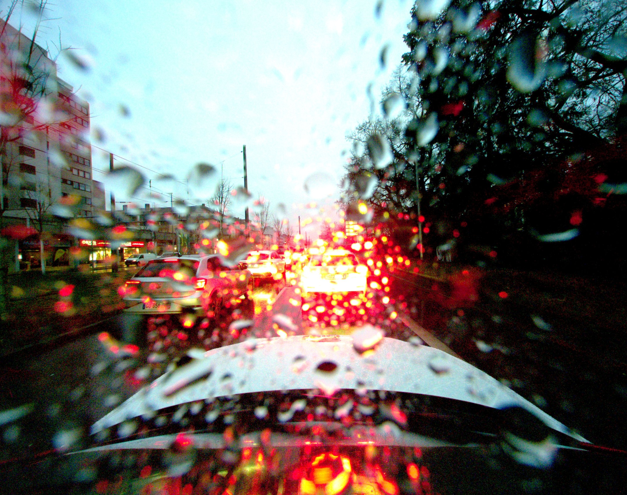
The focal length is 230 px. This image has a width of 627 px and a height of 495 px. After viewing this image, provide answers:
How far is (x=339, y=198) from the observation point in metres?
35.6

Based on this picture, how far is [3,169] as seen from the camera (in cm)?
445

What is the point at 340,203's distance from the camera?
1406 inches

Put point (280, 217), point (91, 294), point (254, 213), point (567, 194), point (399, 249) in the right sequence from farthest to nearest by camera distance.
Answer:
point (280, 217) > point (254, 213) > point (399, 249) > point (91, 294) > point (567, 194)

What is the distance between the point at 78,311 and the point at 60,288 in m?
6.81

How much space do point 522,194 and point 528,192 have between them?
16 cm

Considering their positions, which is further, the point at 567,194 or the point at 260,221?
the point at 260,221

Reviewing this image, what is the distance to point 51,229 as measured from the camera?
31.9 m

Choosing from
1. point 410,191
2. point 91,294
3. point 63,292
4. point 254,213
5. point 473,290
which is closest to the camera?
point 473,290

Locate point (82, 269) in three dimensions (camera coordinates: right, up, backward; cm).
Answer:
(-3146, -312, -3130)

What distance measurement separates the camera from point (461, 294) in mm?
7651

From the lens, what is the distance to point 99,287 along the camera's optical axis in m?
9.74

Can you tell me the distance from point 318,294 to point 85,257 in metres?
57.2

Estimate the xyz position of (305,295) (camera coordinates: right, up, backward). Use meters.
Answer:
(-0.31, -1.24, -5.93)

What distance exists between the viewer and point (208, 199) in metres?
14.3

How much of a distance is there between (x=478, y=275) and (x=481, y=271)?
0.20 m

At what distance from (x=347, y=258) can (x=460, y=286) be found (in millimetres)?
4409

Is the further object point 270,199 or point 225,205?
point 270,199

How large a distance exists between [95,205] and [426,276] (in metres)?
80.3

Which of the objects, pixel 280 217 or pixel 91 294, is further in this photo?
pixel 280 217

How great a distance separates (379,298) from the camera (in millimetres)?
5792

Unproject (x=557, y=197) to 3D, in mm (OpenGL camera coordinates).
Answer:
(6064, 1220, -5936)

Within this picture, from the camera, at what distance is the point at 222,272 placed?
5.50 m
